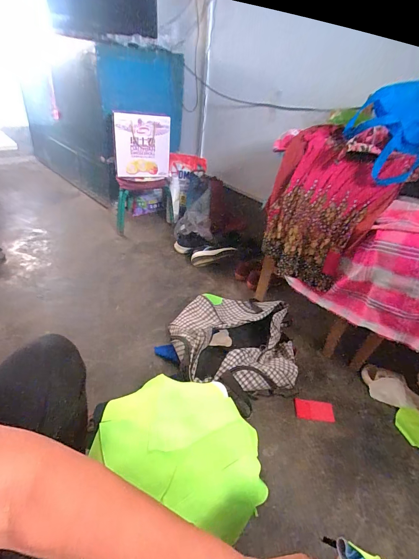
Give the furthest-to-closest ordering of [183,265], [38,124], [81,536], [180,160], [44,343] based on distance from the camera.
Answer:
[38,124], [180,160], [183,265], [44,343], [81,536]

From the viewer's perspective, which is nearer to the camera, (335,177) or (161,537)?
(161,537)

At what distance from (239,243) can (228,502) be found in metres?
1.290

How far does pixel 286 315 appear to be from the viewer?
3.976 ft

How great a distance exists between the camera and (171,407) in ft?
2.093

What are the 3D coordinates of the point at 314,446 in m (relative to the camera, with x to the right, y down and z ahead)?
(0.332, 0.527, 0.948)

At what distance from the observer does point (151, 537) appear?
0.832 feet

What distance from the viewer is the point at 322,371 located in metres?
1.172

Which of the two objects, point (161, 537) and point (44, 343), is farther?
point (44, 343)

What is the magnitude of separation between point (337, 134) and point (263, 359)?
2.693 ft

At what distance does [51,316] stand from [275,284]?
93.2cm

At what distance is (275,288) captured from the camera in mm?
1353

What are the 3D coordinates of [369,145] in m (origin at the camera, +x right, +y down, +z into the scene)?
(0.474, -0.397, 0.894)

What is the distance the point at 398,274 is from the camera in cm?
81.1

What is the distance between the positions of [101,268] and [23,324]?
18.18 inches

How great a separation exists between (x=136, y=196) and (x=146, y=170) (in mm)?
214

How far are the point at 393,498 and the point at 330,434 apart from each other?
215 mm

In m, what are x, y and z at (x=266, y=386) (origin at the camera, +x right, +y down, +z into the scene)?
(0.193, 0.365, 1.024)

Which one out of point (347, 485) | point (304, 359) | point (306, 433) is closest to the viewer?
point (347, 485)

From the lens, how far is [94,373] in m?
1.028

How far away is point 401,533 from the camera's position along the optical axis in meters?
0.767

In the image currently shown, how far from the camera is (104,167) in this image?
6.022ft

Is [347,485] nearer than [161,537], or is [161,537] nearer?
[161,537]
